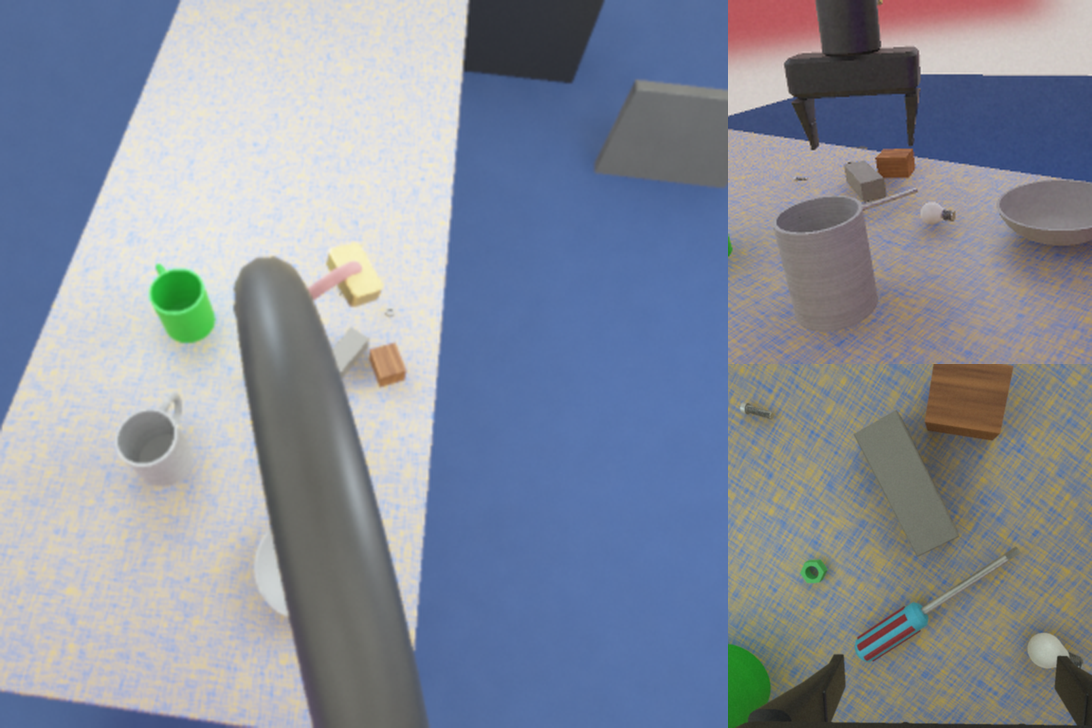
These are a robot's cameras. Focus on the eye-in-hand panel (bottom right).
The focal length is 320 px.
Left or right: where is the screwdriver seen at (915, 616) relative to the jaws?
left
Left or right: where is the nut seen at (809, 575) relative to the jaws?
left
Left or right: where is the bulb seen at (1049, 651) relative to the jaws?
right
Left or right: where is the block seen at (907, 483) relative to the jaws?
left
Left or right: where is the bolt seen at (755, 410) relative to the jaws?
left
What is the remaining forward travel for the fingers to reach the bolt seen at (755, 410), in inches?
3.5 in
